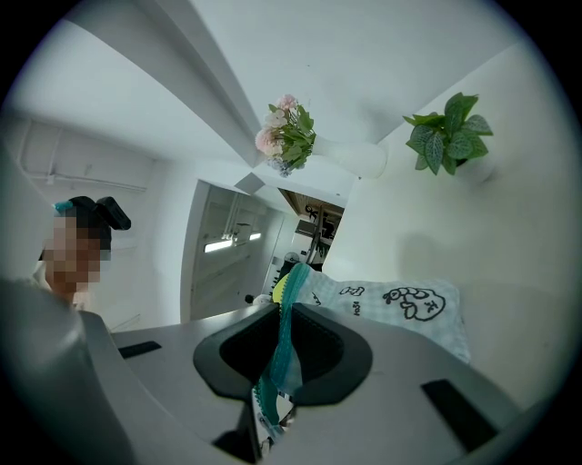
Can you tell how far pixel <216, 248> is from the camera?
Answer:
11 feet
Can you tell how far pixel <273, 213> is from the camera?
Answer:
15 feet
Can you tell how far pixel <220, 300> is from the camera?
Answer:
14 feet
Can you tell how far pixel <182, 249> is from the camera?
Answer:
5 feet
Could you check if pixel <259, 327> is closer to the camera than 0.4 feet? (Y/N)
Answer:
Y
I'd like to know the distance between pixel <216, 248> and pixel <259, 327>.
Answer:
13 feet
